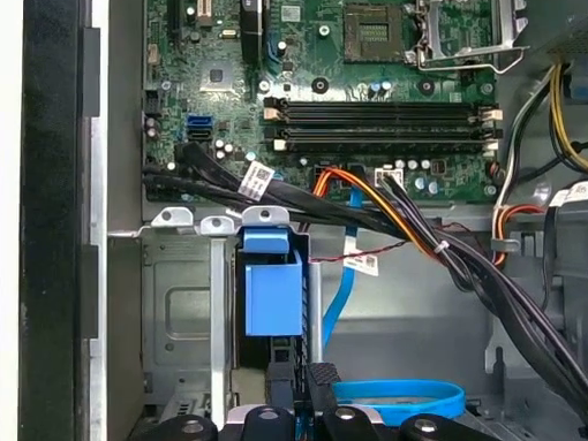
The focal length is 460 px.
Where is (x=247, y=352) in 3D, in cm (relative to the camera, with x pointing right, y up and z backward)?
(-1.8, -5.0, -17.3)

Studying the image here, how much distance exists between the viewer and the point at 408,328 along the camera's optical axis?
1.103ft

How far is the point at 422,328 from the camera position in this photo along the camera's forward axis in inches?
13.27

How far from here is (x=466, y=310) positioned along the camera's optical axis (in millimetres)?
340

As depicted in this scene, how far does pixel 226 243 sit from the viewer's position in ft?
0.57

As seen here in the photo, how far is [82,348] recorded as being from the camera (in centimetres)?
15.1

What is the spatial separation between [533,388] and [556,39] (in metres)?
0.22

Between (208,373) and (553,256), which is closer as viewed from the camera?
(553,256)

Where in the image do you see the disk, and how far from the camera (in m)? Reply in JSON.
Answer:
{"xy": [272, 286], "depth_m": 0.170}

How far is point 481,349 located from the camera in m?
0.34

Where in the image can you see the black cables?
(457, 261)

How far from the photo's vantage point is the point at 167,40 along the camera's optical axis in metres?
0.31

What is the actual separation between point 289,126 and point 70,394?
0.21 meters

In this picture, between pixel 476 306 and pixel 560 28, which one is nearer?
pixel 560 28

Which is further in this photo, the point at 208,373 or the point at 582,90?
the point at 582,90

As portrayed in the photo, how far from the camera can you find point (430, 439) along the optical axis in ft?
0.35

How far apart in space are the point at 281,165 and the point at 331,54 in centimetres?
8.6

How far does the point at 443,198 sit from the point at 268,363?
20.2 centimetres

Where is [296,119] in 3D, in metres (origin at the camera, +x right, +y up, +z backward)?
(0.002, 0.067, -0.303)
